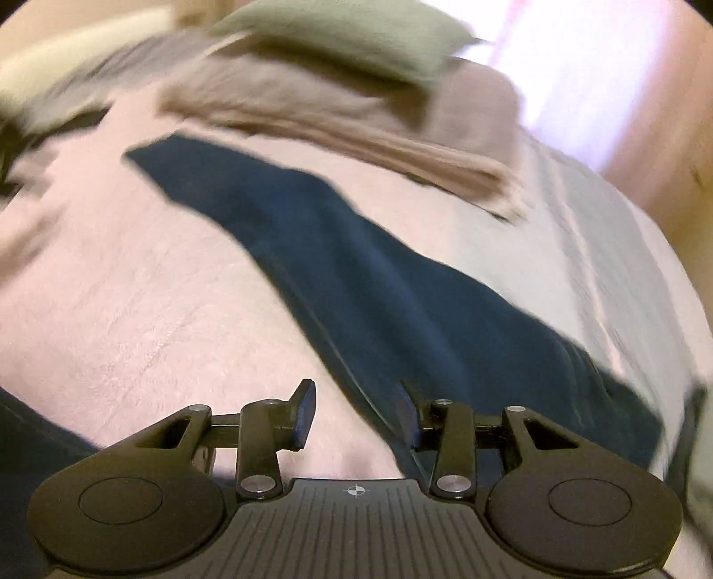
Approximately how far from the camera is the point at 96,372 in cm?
23.7

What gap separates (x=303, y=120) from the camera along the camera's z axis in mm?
472

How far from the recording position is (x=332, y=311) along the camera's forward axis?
0.31 m

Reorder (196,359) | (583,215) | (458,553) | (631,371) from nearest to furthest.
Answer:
(458,553), (196,359), (631,371), (583,215)

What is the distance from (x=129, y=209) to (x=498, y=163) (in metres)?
0.55

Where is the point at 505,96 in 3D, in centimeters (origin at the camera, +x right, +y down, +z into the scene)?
(29.4, -40.0, 48.8)

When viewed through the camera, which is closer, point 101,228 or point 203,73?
point 101,228

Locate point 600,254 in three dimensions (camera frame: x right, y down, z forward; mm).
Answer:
(532, -111, 554)

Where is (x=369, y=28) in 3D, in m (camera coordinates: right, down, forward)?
(0.029, -0.437, 0.384)

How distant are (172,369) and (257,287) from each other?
0.12m

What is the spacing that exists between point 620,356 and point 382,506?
540mm

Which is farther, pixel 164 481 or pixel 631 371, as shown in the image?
pixel 631 371

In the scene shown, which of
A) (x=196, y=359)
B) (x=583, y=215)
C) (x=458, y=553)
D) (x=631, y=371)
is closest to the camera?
(x=458, y=553)

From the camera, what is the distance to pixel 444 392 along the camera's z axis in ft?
0.89

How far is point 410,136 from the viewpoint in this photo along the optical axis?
458mm

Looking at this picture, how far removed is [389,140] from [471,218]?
17.7 cm

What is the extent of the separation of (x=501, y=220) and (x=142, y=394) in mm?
558

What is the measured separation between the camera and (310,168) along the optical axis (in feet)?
1.53

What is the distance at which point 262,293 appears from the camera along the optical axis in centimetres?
31.7

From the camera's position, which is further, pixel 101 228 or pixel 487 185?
pixel 487 185

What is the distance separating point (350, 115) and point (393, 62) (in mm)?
111

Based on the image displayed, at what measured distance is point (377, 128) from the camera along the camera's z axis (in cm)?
46.1

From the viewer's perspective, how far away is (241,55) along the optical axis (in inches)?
18.42
